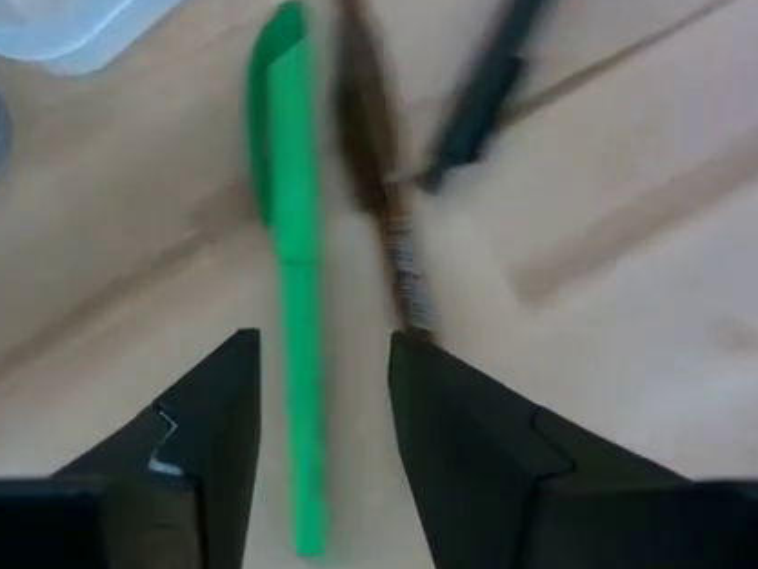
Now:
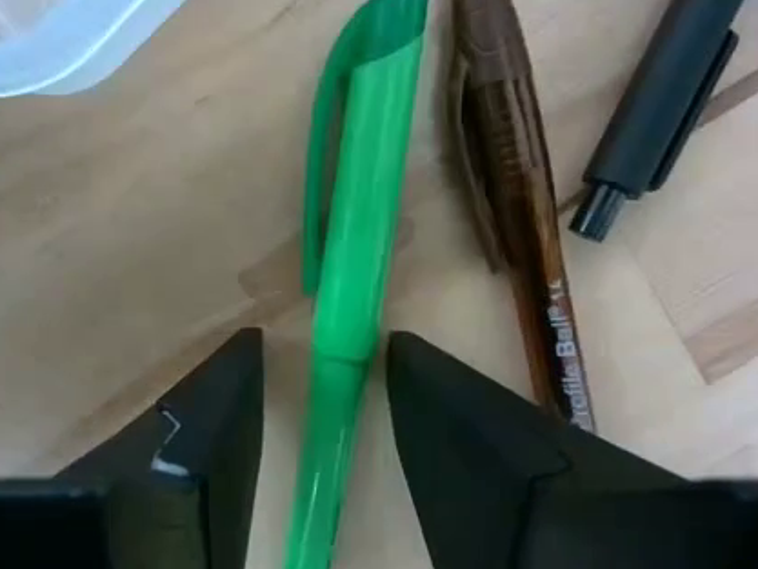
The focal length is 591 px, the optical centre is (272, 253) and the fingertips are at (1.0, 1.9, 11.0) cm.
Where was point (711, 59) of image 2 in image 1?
[507, 75]
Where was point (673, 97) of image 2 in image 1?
[483, 97]
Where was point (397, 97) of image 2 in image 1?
[296, 84]
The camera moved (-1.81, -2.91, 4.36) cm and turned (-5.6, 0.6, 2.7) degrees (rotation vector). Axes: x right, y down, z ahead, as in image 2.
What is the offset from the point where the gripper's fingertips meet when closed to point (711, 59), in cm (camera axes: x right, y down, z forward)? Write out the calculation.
In image 1: (507, 75)
Lens distortion: small
Corrected for the turn = (507, 75) rotated by (5.6, -0.6, -2.7) degrees = (498, 0)
Disparity in x = 498 - 711 = -213 px
Pixels from centre = 498 - 272 = 226 px
Depth = (focal length * move right - pixels from centre * move ahead) / disparity = (591 * (-1.81) - 226 * 4.36) / (-213) = (-1069.71 - 985.36) / (-213) = -2055.07 / (-213) = 9.6 cm
Right of the camera = (x - centre x) * depth / focal length = (711 - 272) * 9.6 / 591 = 7.1 cm
Down from the camera = (y - centre y) * depth / focal length = (59 - 253) * 9.6 / 591 = -3.2 cm
Offset = (right, down, depth) - fingertips = (7.1, -3.2, 9.6) - (1.0, 1.9, 11.0) = (6.1, -5.1, -1.4) cm
Between the fingers? no
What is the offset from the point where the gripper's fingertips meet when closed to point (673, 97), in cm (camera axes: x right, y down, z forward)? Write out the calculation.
In image 1: (483, 97)
Lens distortion: small
Corrected for the turn = (483, 97) rotated by (5.6, -0.6, -2.7) degrees = (474, 24)
Disparity in x = 474 - 673 = -199 px
Pixels from centre = 474 - 272 = 202 px
Depth = (focal length * move right - pixels from centre * move ahead) / disparity = (591 * (-1.81) - 202 * 4.36) / (-199) = (-1069.71 - 880.72) / (-199) = -1950.43 / (-199) = 9.8 cm
Right of the camera = (x - centre x) * depth / focal length = (673 - 272) * 9.8 / 591 = 6.6 cm
Down from the camera = (y - centre y) * depth / focal length = (97 - 253) * 9.8 / 591 = -2.6 cm
Offset = (right, down, depth) - fingertips = (6.6, -2.6, 9.8) - (1.0, 1.9, 11.0) = (5.6, -4.5, -1.2) cm
Between the fingers? no
